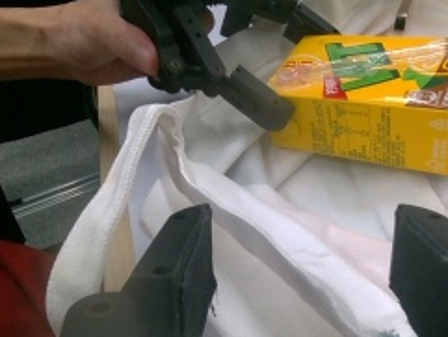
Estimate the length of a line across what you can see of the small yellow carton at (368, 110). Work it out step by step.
Real span ~ 7.3 cm
Edge pixels: (361, 159), (381, 36)
Apparent span = sqrt((381 - 361)**2 + (159 - 36)**2) = 125 px
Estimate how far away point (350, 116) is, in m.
0.206
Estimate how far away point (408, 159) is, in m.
0.208
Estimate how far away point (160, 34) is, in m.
0.211
